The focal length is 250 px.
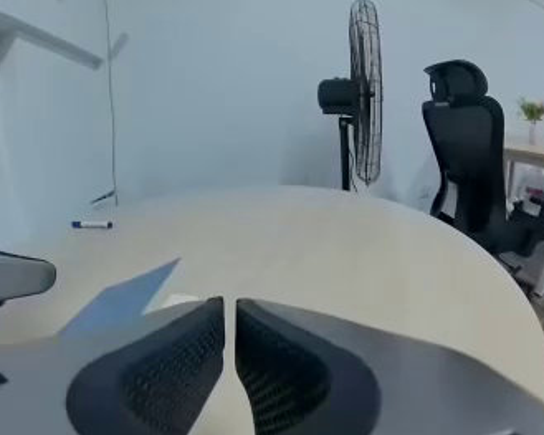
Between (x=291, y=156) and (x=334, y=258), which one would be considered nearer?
(x=334, y=258)

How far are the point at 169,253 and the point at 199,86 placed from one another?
1.256 m

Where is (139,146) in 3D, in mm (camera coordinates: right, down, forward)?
(-837, -435, 1393)

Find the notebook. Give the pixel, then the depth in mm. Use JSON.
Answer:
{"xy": [116, 293], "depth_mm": 331}

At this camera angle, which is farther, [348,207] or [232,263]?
[348,207]

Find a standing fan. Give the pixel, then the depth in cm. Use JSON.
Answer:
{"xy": [361, 88], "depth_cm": 79.9}

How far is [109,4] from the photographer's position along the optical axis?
101.0 cm

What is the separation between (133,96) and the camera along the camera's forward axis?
1.273 m

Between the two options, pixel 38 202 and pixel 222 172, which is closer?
pixel 38 202

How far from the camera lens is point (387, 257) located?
40.5 cm

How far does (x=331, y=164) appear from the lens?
1.648 m

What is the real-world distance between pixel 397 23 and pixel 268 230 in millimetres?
1836

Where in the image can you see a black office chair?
[467, 146]

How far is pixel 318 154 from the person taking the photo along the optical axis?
1608 millimetres

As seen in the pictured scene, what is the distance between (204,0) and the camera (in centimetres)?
113.7

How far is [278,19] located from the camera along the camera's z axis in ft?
4.131

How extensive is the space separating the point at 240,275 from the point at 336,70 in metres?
1.539

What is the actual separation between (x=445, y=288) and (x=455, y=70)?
0.992m

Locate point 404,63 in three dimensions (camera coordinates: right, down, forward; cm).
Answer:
(97.6, -102.9, 148.2)

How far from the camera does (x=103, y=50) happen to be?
104.2 cm
